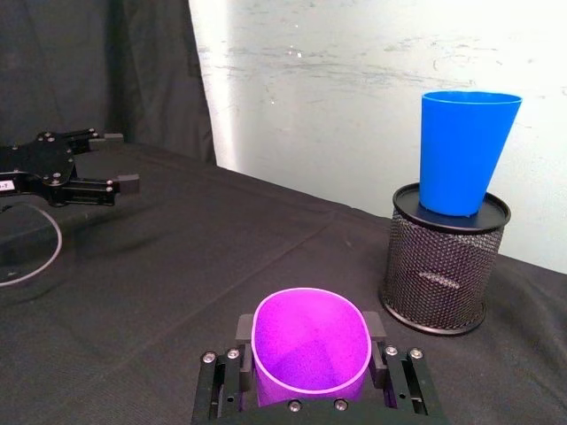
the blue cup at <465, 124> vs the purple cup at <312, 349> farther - The blue cup
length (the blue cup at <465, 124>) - 94 millimeters
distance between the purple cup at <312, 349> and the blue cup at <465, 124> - 166 millimeters
